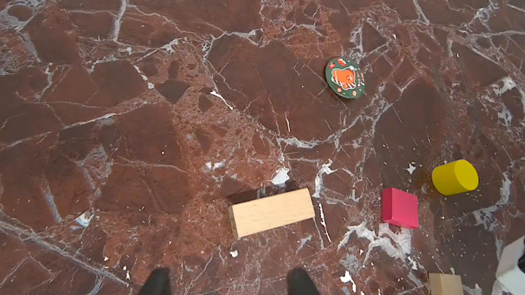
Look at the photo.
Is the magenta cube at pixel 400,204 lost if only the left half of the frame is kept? yes
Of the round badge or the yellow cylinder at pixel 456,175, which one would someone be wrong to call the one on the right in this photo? the round badge
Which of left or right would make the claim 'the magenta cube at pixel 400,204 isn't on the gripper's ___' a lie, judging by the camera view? right
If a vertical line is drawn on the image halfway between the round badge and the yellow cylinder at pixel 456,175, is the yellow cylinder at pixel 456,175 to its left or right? right
